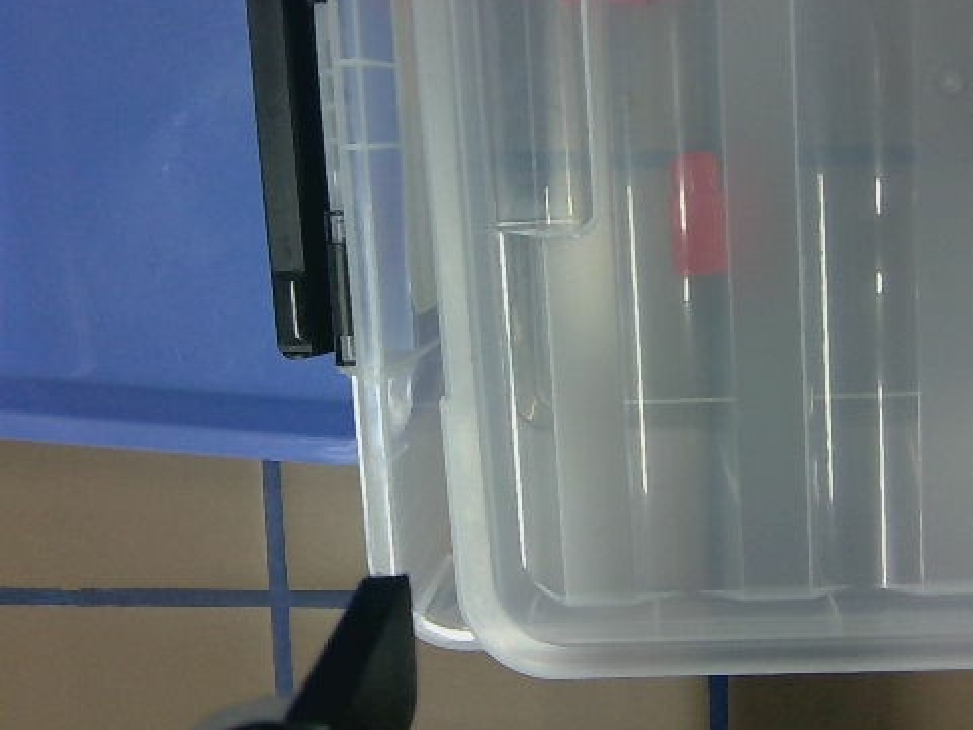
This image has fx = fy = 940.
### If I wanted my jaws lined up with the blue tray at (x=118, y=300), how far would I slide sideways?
left by 278 mm

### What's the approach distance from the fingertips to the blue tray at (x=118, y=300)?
330 mm

